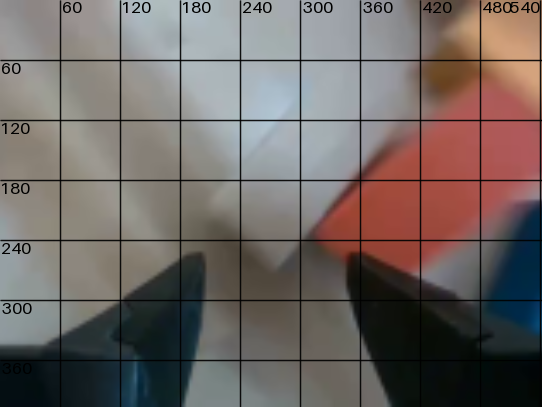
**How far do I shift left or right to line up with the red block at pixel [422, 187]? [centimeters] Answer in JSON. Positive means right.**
{"right_cm": 4.3}

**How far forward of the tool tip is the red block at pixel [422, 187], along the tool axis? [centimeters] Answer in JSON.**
{"result_cm": 0.9}

